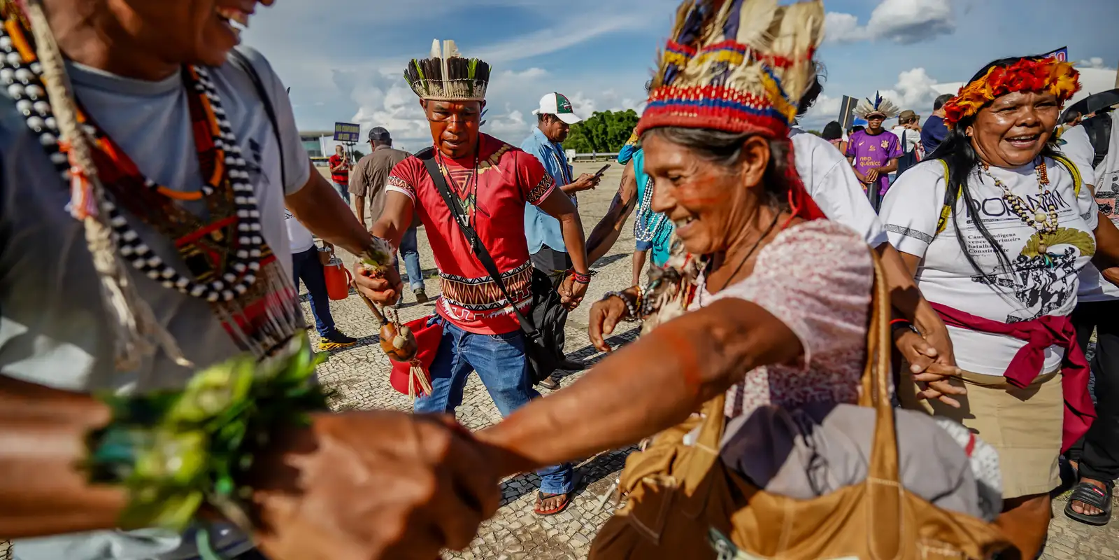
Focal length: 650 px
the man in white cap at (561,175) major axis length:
182 centimetres.
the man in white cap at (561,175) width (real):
45 centimetres.
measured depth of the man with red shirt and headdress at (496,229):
217 centimetres.
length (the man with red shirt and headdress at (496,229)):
161 centimetres.
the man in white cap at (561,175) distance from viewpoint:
410 centimetres.
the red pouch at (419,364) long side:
26 centimetres.
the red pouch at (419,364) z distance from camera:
210 centimetres.
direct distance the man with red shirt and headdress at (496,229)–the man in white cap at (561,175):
200 centimetres.
